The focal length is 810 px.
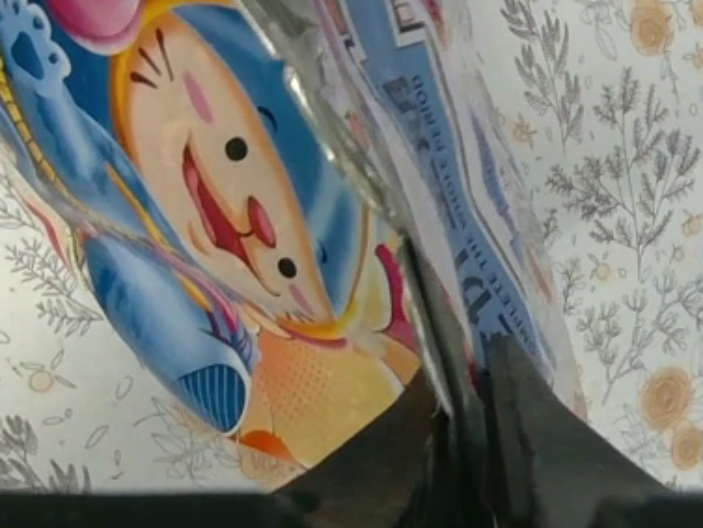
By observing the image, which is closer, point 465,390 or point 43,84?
point 465,390

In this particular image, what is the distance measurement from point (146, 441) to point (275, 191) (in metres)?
0.254

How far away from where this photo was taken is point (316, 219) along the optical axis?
16.7 cm

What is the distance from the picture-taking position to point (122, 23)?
0.596ft

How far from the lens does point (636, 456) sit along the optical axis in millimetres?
475

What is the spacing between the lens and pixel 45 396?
37.8 cm

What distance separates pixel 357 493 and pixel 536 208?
14.50 inches

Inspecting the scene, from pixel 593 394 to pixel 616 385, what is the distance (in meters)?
0.016

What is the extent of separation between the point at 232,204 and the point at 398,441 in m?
0.097

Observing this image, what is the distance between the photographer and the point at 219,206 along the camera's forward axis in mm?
183

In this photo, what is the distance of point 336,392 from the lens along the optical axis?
0.645 ft

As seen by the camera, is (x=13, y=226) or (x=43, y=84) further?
(x=13, y=226)

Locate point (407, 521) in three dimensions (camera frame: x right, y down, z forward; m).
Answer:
(0.005, 0.023, 0.073)

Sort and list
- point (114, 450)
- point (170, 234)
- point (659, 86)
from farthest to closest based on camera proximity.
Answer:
point (659, 86)
point (114, 450)
point (170, 234)

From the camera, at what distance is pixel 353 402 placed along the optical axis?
193 millimetres

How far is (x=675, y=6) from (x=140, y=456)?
1.207ft

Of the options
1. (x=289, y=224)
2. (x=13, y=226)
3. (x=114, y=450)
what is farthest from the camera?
(x=114, y=450)

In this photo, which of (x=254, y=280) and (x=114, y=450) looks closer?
(x=254, y=280)

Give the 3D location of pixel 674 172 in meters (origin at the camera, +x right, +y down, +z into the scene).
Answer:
(0.190, -0.054, 0.452)

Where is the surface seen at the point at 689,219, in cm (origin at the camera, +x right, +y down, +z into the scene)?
(20.2, -2.7, 45.9)

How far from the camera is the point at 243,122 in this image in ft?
0.555

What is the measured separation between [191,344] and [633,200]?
0.302 metres

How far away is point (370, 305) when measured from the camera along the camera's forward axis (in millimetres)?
170
